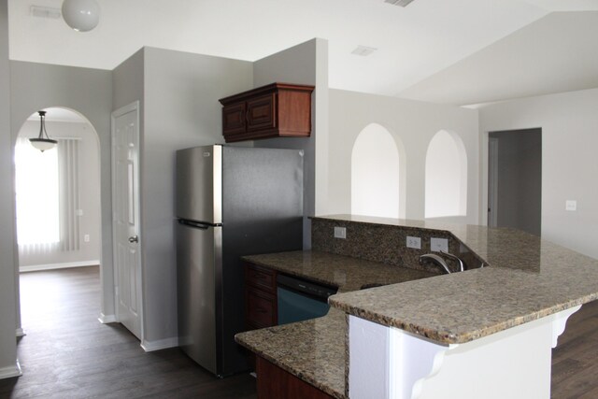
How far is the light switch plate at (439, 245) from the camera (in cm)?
284.6
